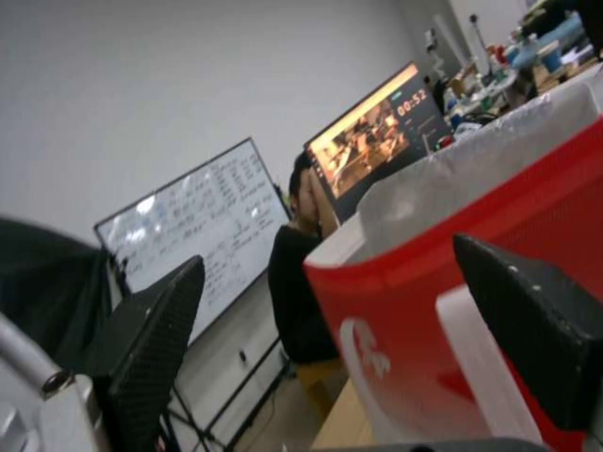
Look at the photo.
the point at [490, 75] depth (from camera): 7.6 feet
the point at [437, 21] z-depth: 16.0 feet
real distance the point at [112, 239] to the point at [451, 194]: 7.4 feet
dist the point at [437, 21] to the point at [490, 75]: 10.1 feet
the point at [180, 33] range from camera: 9.5 feet
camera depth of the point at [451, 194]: 1.4 feet
